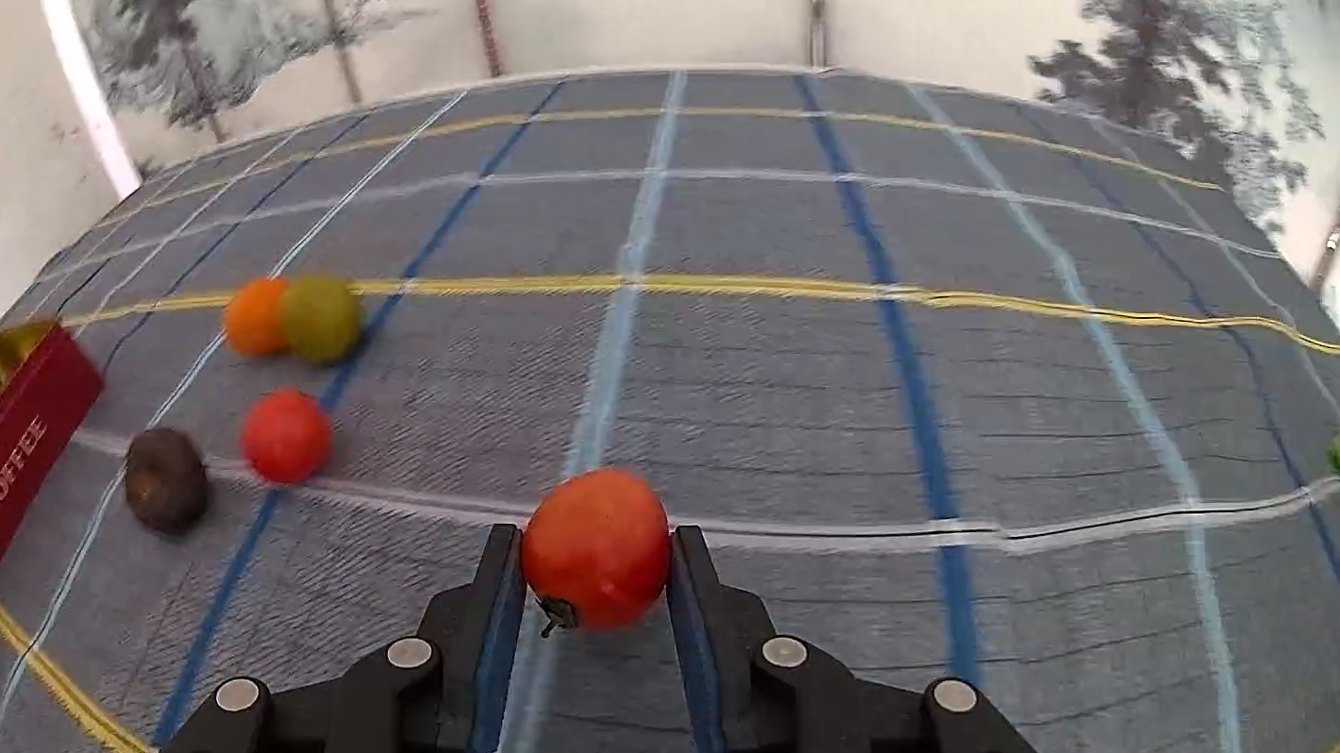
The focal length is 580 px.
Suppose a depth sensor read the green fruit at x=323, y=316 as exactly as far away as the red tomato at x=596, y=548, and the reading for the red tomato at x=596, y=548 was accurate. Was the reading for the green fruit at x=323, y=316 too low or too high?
too low
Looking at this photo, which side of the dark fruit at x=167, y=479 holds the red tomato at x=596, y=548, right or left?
right
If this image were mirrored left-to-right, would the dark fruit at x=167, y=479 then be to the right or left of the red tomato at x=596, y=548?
right
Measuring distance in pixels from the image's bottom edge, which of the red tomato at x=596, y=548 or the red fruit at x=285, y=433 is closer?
the red tomato
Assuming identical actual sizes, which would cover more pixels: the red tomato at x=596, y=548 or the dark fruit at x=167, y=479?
the red tomato
